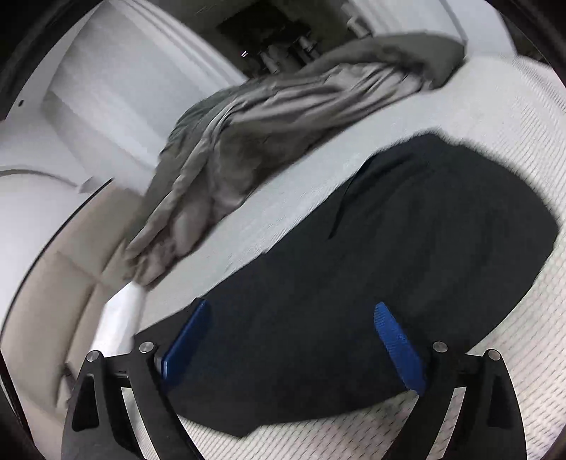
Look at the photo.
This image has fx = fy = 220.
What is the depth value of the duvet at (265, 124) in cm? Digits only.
50.2
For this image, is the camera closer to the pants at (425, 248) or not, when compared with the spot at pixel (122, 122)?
yes
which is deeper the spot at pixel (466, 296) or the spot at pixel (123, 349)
spot at pixel (123, 349)
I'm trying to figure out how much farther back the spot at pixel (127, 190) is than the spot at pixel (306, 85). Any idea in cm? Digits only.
113.5
